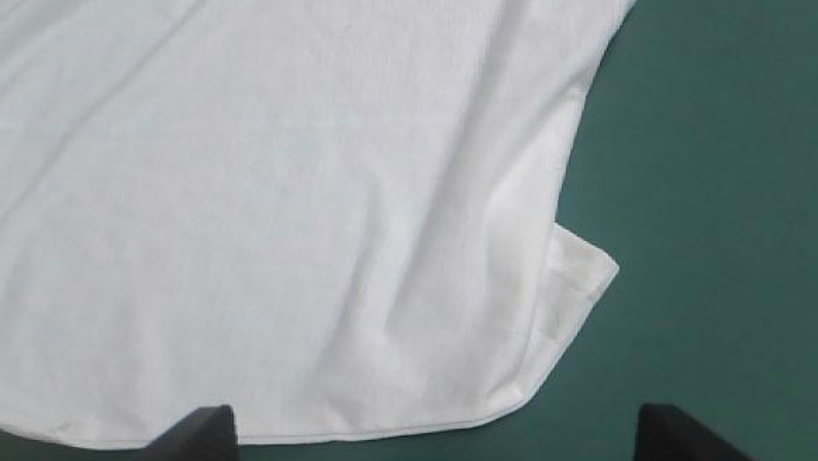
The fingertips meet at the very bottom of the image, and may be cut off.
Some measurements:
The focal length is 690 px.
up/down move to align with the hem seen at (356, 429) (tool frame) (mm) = 113 down
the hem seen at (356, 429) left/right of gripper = left
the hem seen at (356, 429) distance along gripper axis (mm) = 178
